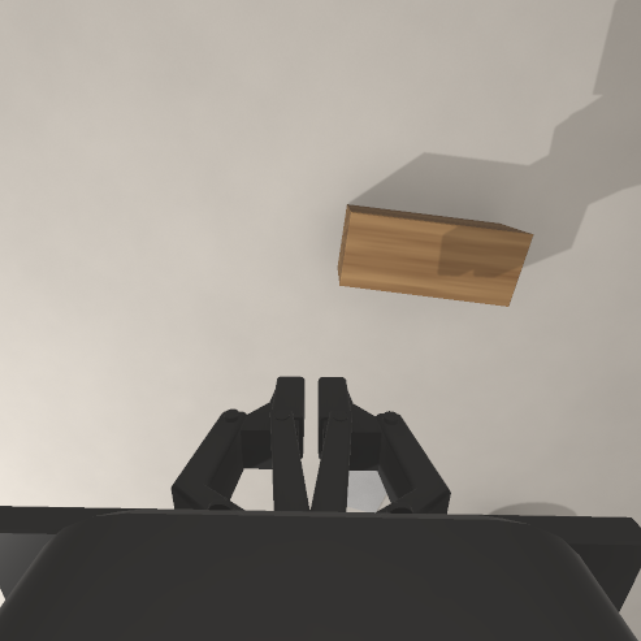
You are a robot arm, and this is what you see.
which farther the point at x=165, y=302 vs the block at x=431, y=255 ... point at x=165, y=302
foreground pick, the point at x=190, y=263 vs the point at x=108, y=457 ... point at x=190, y=263
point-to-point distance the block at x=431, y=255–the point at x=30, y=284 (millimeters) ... 236
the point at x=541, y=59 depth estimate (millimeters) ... 167
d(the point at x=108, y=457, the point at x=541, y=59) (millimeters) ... 362
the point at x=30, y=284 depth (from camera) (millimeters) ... 215
